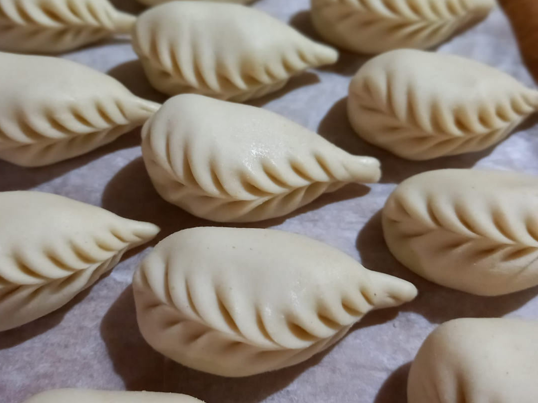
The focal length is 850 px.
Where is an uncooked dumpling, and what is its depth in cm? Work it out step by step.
Location: (253, 297)
Edges: (135, 302), (414, 292)
Span in the image = sqrt((414 - 135)^2 + (302 - 292)^2) = 279 px
Actual span ≈ 8.8 cm
Depth = focal length * actual span / span in the image = 850 * 8.8 / 279 = 26.8 cm
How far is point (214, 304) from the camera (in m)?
0.26
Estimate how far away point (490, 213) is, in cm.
28.4
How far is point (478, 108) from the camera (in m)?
0.32
